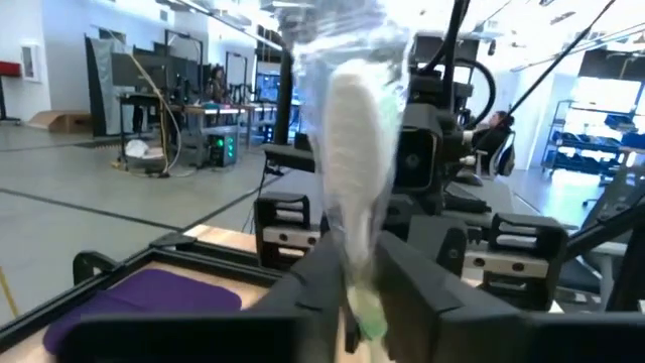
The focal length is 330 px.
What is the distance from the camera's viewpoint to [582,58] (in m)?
4.26

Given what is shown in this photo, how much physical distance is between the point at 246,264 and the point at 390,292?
529 mm

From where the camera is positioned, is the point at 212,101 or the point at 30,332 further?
the point at 212,101

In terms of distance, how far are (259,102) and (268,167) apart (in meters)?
4.32

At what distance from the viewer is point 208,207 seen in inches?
129.48

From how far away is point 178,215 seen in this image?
3009mm

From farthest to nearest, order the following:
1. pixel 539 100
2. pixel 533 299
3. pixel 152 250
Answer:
pixel 539 100
pixel 152 250
pixel 533 299

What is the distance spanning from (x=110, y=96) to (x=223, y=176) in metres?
2.39

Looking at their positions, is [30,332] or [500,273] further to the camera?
[30,332]

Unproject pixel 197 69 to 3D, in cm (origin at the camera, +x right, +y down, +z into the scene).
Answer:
(-195.2, -176.1, 494.5)

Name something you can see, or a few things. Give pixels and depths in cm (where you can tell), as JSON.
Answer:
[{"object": "wrapped toothbrush", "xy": [355, 251], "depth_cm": 8.6}, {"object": "handle", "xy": [368, 325]}]

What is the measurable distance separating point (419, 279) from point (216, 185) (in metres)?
4.20

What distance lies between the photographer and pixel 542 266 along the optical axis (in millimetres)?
178

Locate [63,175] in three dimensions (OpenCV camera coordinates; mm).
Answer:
(-2987, -101, 3691)

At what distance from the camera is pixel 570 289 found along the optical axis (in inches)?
61.61

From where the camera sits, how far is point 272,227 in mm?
222

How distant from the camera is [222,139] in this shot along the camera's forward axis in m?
4.84

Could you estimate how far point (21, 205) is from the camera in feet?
9.29
